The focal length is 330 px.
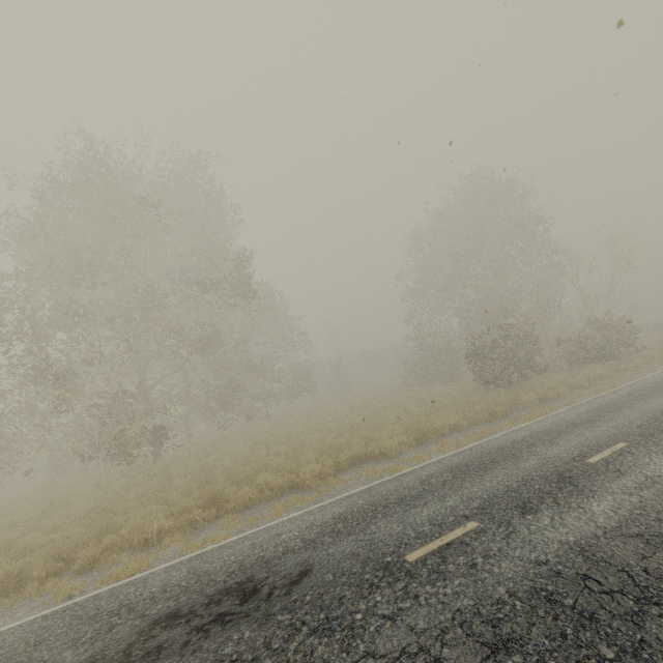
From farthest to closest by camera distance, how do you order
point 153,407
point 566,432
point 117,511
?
point 153,407 → point 117,511 → point 566,432

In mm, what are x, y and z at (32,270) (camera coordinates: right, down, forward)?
(-12495, -2534, 13859)

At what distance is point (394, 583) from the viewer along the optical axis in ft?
15.2

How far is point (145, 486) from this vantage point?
47.3ft

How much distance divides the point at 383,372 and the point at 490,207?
3206cm

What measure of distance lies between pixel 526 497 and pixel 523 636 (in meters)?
3.25

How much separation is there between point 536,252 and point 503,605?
28089 mm

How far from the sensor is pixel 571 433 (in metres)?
9.40

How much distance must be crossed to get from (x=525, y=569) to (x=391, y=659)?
217cm

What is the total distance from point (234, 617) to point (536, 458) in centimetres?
729

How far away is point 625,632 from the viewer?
3301 millimetres

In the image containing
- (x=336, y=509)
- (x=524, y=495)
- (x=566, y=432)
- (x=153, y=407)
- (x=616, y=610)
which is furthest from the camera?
(x=153, y=407)

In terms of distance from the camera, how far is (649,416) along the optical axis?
30.8 feet

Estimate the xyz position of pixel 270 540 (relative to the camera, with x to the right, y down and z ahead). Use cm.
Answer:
(-125, 430, 683)

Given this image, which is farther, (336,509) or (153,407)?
(153,407)

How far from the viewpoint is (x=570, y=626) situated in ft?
11.4

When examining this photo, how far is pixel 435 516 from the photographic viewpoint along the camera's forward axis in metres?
6.27

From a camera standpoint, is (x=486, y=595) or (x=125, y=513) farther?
(x=125, y=513)

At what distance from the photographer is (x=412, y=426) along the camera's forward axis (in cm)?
1303

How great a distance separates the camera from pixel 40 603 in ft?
21.8

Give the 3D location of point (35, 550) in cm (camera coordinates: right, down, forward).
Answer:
(-836, 619, 937)

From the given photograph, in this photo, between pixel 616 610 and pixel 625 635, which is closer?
pixel 625 635
